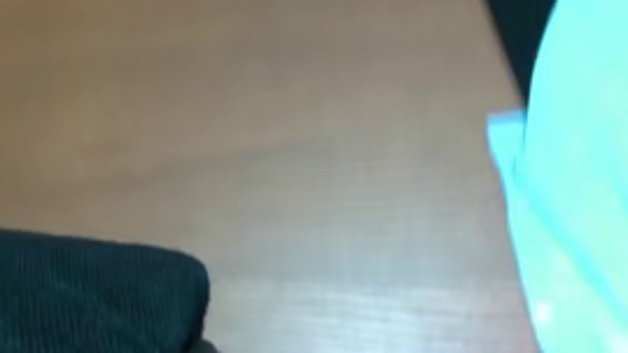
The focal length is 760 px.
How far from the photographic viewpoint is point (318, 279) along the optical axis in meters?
0.58

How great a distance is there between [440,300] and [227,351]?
0.15 metres

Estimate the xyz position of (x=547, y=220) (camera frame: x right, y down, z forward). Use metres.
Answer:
(0.157, 0.029, 0.574)

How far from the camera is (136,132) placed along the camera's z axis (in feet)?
2.07

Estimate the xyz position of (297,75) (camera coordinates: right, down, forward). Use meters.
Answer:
(-0.015, -0.084, 0.638)

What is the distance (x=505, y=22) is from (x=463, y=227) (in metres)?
0.17

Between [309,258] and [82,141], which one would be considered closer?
[309,258]

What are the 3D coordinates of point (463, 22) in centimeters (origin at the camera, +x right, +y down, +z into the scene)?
(11.8, -12.6, 64.3)

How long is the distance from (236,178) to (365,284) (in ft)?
0.42

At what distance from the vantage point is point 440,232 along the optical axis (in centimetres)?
58.2

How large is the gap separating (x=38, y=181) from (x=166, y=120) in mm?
123

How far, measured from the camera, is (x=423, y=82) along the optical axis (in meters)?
0.63

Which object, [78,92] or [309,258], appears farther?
[78,92]

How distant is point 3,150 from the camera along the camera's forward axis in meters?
0.64

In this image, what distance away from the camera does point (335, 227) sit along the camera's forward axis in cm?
58.9

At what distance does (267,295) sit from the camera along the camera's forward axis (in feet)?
1.88

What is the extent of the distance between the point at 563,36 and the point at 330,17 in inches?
7.08

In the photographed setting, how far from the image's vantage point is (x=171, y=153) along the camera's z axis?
0.62 m

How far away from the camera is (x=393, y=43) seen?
642 mm

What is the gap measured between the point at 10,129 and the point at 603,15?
49.4 centimetres
